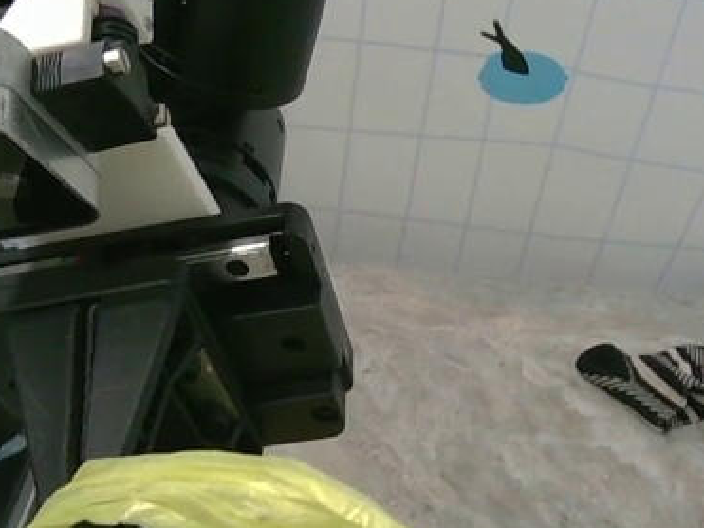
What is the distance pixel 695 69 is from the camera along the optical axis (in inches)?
27.94

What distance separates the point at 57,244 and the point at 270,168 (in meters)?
0.09

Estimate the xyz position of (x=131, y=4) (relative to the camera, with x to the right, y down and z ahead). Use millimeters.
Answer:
(-46, -54, 160)

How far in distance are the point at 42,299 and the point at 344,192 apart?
1.991ft

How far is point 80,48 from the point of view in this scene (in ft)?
0.47

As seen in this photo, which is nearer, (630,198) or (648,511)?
(648,511)

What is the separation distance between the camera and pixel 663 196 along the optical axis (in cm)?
78.7

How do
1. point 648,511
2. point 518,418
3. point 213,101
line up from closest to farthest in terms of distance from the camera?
point 213,101
point 648,511
point 518,418

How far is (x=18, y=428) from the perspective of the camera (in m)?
0.50

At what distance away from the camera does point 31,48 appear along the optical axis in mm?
144

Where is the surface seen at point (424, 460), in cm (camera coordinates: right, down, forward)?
(5.5, 14.9, 55.2)

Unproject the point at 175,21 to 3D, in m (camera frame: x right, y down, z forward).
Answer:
(-0.049, -0.068, 0.216)

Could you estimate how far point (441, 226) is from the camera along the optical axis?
80.4 centimetres

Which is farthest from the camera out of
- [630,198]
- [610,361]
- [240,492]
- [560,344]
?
[630,198]

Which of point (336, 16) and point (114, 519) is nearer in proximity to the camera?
point (114, 519)

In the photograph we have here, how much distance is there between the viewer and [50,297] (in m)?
0.18

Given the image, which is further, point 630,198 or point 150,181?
point 630,198

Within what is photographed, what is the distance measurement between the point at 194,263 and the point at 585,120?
0.63 meters

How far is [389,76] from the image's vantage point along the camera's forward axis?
71.1 cm

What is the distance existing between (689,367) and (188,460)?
0.64 metres

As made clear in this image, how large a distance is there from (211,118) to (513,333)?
51.3cm

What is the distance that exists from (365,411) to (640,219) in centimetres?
40.6

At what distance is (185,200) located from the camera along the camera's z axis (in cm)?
18.4
